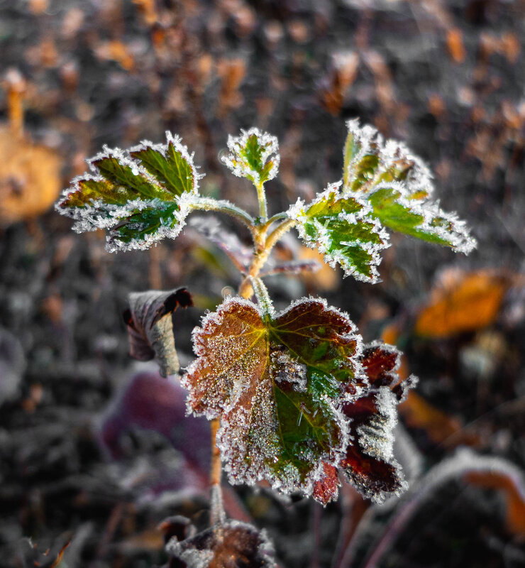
1. how long the plant stem at x=244, y=291 is (cm)? Format: JSON
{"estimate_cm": 8.2}
2. So how far away from us is the plant stem at x=244, y=291 in this picture (cm)? Format: JSON
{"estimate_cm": 21.8}
